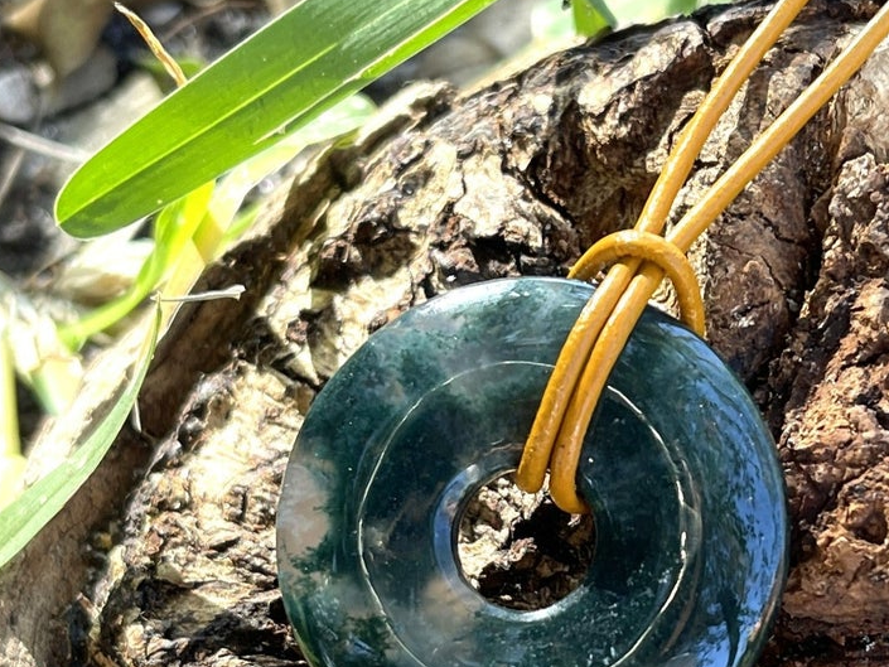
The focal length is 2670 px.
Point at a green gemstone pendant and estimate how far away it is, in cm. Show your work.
Position in the image: (583, 641)
Endpoints: (291, 458), (768, 629)
Apparent size = sqrt((768 - 291)**2 + (629 - 458)**2) = 507 px
True size ~ 4.0 cm
Distance = focal length * true size / apparent size = 2670 * 4.0 / 507 = 21.1 cm
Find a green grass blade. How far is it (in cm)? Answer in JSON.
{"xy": [313, 62], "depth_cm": 23.0}
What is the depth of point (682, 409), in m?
0.209
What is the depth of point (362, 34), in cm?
23.2
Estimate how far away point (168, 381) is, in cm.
23.2
